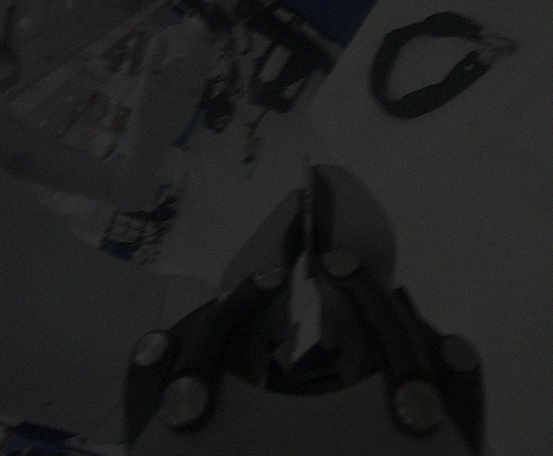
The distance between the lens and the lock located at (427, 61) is 462 mm.
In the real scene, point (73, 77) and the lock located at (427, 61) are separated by 6003 mm, point to point.
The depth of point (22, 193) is 405 mm.
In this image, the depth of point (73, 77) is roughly 4886 mm.
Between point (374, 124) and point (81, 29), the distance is 6560 mm.
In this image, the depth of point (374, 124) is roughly 524 mm.
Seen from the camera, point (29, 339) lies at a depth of 347 mm.
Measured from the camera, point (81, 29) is 5083 mm away.
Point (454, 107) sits 392 mm from the camera.
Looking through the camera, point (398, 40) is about 524 mm away.
